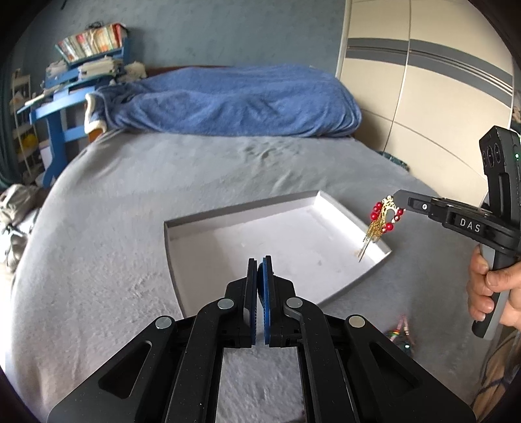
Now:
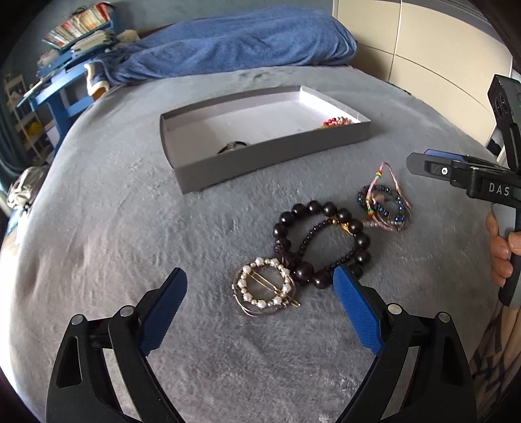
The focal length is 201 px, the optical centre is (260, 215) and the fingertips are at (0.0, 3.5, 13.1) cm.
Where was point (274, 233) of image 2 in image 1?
[302, 400]
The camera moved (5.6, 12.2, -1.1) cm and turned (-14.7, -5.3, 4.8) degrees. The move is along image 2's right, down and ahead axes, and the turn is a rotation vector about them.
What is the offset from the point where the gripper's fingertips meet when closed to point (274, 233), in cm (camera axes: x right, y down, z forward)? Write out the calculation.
Same point in image 1: (302, 400)
Lens distortion: too large to triangulate
Depth by eye ≈ 17.0 cm
Right of the camera = (x − centre x) × depth ÷ focal length = (274 − 260) × 17.0 ÷ 201 = 1.2 cm
Down from the camera = (y − centre y) × depth ÷ focal length = (233 − 215) × 17.0 ÷ 201 = 1.5 cm
Offset = (right, down, depth) − fingertips = (1.2, 1.5, 17.0) − (0.0, 3.5, 13.1) = (1.2, -2.0, 3.9) cm
Between the fingers? no
